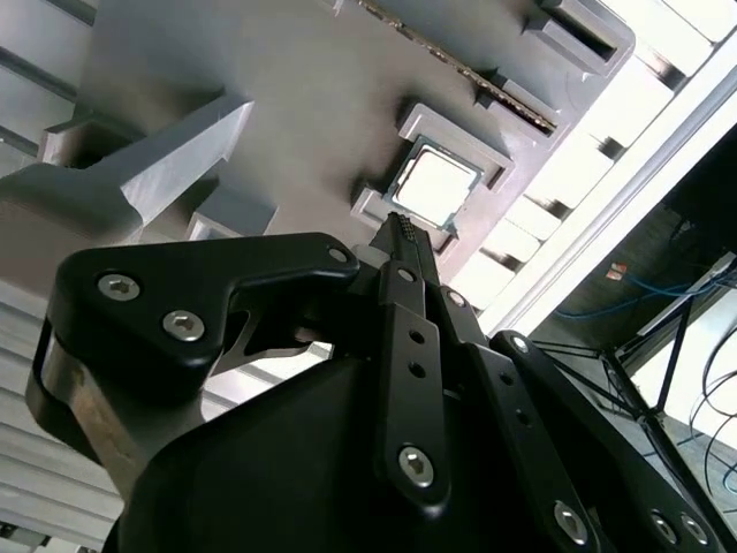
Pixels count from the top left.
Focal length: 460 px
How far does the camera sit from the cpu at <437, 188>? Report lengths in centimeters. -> Roughly 22.6 cm
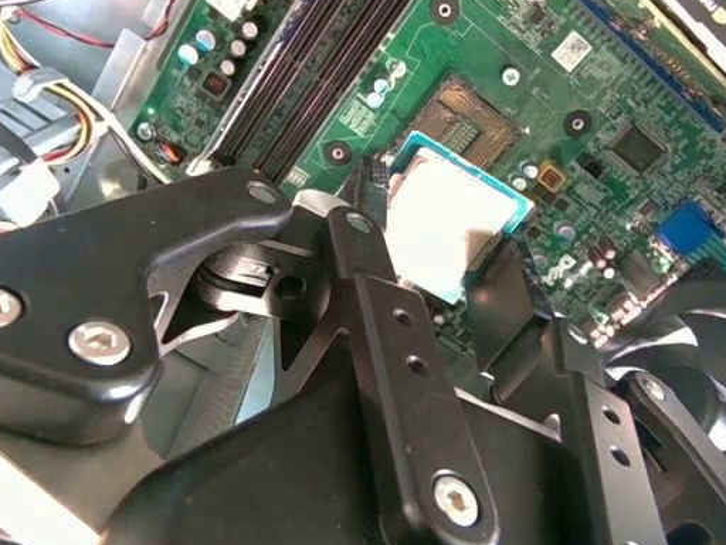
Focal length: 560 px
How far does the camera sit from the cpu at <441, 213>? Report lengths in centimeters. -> Roughly 15.0 cm
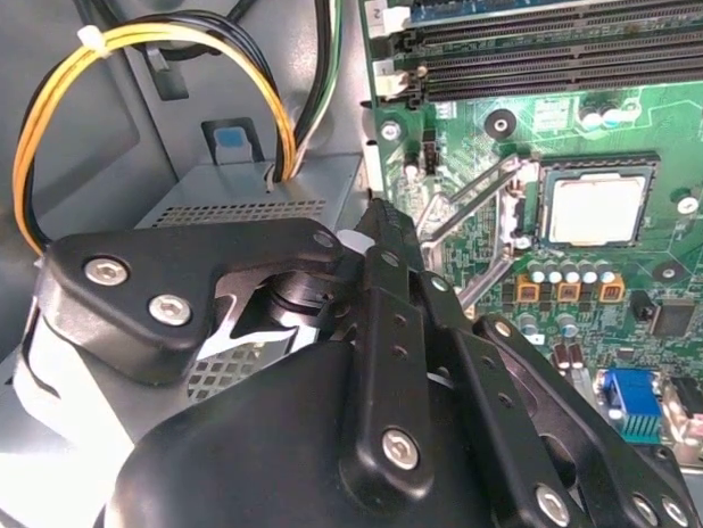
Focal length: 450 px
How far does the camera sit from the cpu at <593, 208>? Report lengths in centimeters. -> Roughly 18.1 cm
